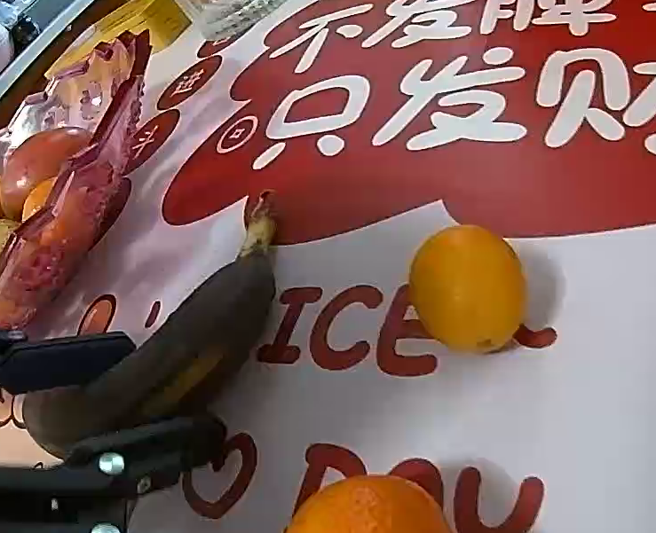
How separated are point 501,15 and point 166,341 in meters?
0.239

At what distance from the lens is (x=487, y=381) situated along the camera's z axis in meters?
0.144

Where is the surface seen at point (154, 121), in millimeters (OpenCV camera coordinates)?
(-125, -112, 377)

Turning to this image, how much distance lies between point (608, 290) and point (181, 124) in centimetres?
28.8

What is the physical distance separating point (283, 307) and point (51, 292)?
0.438 ft

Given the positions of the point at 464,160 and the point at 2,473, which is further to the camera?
the point at 464,160

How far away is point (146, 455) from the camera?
141 mm

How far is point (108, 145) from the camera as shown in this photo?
0.744ft

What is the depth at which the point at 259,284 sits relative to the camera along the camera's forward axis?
0.185m

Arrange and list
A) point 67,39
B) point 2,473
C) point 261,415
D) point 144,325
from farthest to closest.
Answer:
point 67,39 > point 144,325 > point 261,415 > point 2,473

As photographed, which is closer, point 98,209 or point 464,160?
point 464,160

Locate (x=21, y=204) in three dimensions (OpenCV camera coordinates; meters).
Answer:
(-0.174, -0.046, 0.277)

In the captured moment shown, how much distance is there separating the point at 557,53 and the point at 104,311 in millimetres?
248

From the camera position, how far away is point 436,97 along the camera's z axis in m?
0.238

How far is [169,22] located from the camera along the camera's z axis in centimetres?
49.7

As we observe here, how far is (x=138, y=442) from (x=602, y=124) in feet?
0.637

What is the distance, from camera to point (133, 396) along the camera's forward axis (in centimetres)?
16.6

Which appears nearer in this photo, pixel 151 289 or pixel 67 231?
pixel 67 231

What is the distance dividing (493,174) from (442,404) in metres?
0.092

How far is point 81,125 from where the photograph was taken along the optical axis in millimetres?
362

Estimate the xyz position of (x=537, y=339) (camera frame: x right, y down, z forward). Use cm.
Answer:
(5.9, 1.9, 14.5)

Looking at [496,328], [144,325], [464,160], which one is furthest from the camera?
[144,325]

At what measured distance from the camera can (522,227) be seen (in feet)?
0.562
